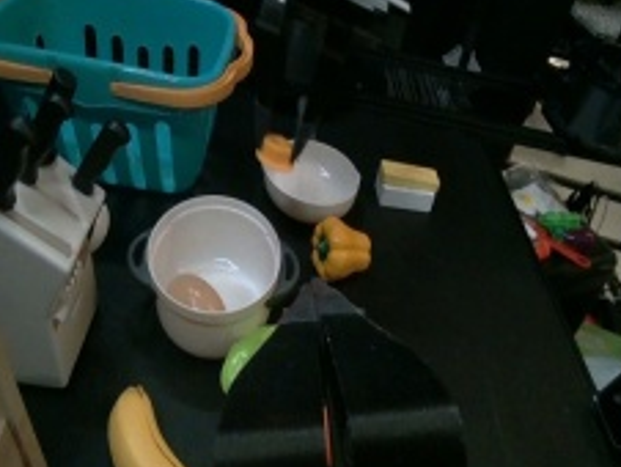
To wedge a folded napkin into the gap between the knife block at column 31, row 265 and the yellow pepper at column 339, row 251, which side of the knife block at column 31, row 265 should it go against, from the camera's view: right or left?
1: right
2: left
1: right

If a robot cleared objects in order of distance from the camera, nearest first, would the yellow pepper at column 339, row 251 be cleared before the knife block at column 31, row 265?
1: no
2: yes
1: no

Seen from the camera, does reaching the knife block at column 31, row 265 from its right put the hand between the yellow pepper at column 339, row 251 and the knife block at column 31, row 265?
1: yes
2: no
1: yes

